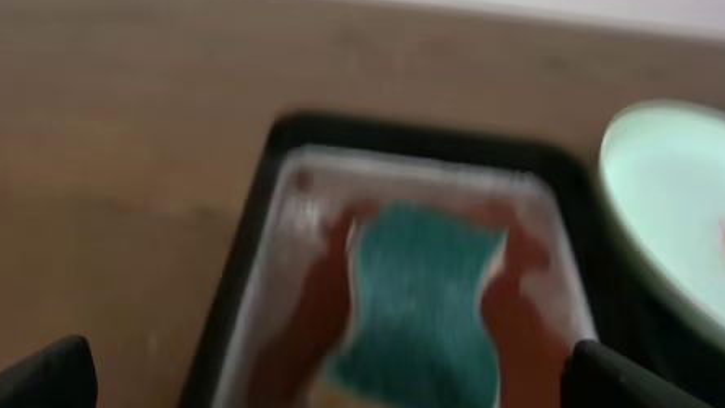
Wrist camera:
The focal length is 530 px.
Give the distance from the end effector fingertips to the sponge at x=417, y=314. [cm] About 15 centimeters.
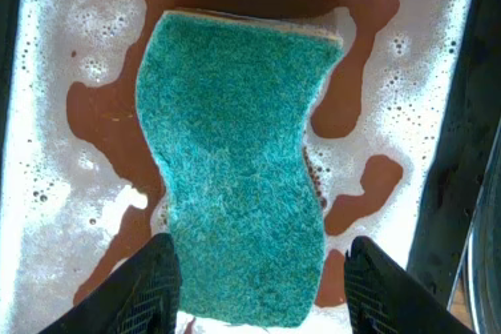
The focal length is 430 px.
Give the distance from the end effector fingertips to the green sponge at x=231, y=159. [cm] About 6 centimeters.
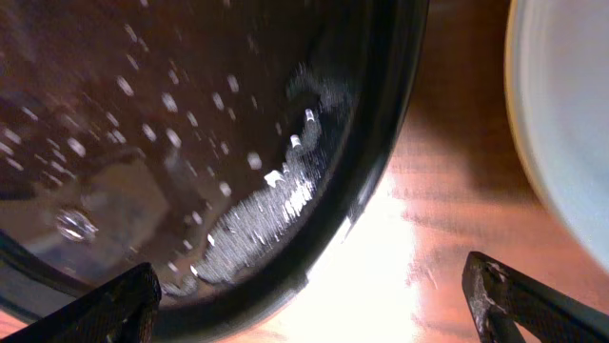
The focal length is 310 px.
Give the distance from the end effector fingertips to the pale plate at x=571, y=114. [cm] About 10 centimeters.
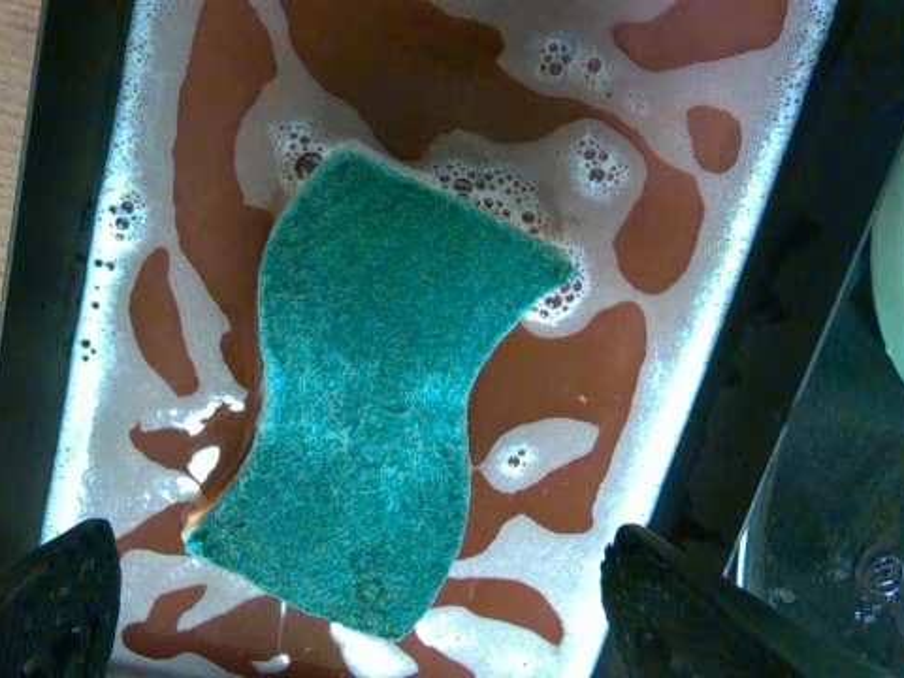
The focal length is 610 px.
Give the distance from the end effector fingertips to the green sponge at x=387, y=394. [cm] About 6 centimeters.
